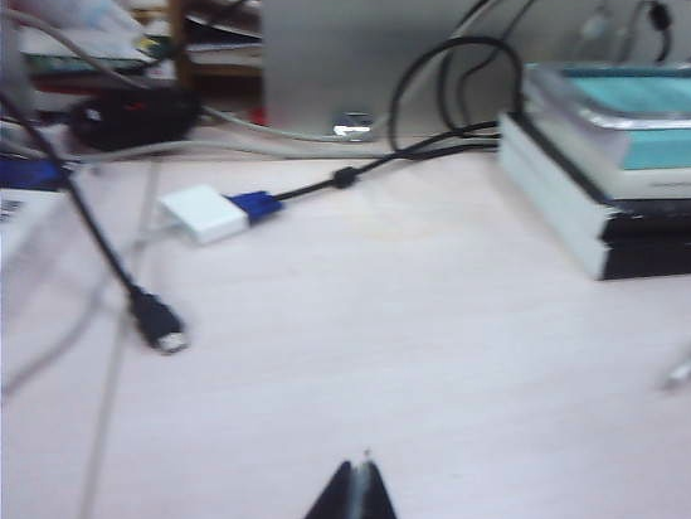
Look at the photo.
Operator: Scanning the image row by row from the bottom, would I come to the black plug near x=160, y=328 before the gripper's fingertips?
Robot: no
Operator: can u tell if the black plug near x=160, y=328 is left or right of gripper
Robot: left
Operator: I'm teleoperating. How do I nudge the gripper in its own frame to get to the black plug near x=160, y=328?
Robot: 5.3 in left, then 4.5 in down, then 7.7 in forward
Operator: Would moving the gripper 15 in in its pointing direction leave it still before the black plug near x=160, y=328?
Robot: no
